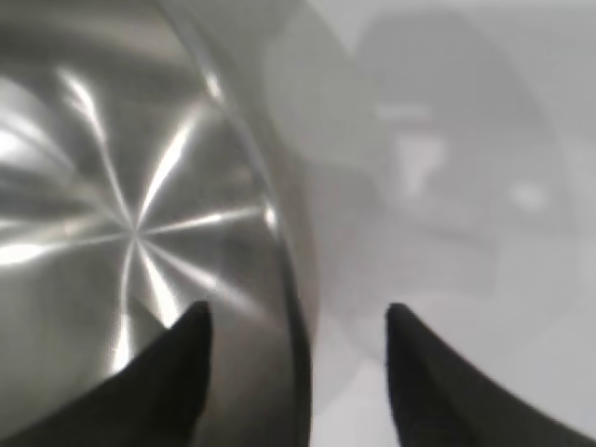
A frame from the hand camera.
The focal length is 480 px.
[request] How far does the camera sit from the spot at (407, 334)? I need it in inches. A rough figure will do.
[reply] Looks like 4 in.
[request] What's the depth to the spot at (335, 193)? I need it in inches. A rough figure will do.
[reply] The depth is 7 in.
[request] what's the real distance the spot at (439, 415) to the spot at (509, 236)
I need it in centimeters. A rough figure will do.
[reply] Best guess: 9 cm.
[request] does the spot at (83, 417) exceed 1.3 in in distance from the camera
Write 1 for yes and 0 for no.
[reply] 1
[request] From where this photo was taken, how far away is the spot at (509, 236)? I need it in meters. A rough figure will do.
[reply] Roughly 0.16 m.
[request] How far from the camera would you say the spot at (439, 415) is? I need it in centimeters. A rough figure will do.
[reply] The spot at (439, 415) sits about 8 cm away.
